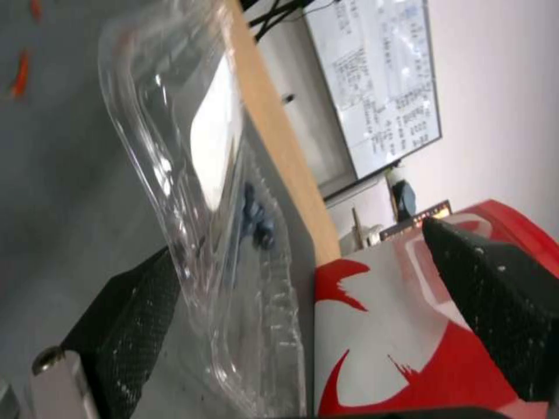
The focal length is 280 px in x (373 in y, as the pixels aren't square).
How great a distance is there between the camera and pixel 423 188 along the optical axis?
269.5 cm

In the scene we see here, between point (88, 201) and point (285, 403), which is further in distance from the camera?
point (285, 403)

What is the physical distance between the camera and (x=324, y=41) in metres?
2.177

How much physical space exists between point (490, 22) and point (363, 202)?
142.6 cm

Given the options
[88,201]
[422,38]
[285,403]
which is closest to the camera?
[88,201]

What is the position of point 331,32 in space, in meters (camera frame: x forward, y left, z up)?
(2.147, -0.409, 1.030)

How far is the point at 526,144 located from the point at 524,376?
3.230m

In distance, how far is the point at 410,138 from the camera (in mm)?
2487

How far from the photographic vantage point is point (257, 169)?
1.217ft

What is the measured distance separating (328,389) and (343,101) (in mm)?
2258

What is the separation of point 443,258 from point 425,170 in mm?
2850

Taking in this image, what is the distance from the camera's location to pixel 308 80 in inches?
94.63

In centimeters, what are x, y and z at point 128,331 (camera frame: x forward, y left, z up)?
(7.5, 4.0, -2.4)

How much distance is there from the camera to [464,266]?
0.092 meters

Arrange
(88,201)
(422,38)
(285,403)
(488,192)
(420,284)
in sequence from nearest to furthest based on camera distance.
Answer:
(88,201) → (285,403) → (420,284) → (422,38) → (488,192)

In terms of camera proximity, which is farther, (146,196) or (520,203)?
(520,203)

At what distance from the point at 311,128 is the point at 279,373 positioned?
2434 millimetres

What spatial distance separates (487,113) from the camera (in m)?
2.359

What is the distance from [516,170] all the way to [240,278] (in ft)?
10.582

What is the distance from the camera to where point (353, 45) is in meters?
2.177

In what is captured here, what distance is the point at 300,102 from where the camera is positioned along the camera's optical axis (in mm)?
2447

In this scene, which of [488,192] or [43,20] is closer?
[43,20]

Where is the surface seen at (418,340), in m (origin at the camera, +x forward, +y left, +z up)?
(0.300, -0.150, -0.102)
